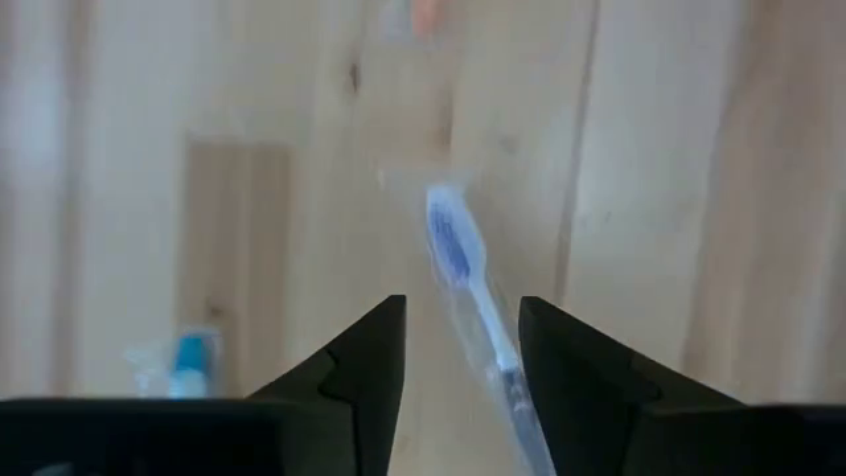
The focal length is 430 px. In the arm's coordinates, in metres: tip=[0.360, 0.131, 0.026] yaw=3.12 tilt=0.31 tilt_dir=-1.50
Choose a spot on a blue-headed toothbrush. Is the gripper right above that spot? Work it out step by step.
Blue-headed toothbrush: pixel (465, 270)
Spot straight below the gripper: (457, 288)
Offset right in the image ~ 0.003 m
Offset up in the image ~ 0.006 m
Image right, in the arm's axes = (cos(yaw), sin(yaw)) = (cos(3.12), sin(3.12)) = (-1.000, 0.022)
Image up, in the arm's axes = (-sin(yaw), cos(yaw)) = (-0.022, -1.000)
Move = offset right * image right + offset up * image up = 0.003 * (-1.000, 0.022) + 0.006 * (-0.022, -1.000) = (-0.003, -0.006) m
Goal = tip + move = (0.360, 0.131) + (-0.003, -0.006) = (0.357, 0.125) m
Distance to move = sqrt((-0.003)**2 + (-0.006)**2) = 0.007 m
Lined up (within 0.02 m)? 0.007 < 0.02, so yes
